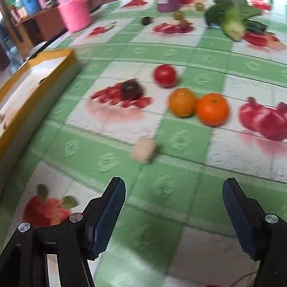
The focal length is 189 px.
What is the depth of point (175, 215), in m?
0.15
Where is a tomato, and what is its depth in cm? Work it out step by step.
Pixel: (165, 75)
Edge pixels: (154, 82), (176, 71)
Span in the image = √((176 − 154)² + (82 − 71)²) = 25 px
Physical span ≈ 3.0 cm
Distance = focal length × physical span ÷ span in the image = 189 × 3.0 ÷ 25 = 22.7 cm
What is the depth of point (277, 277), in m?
0.04
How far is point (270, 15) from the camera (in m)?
0.37
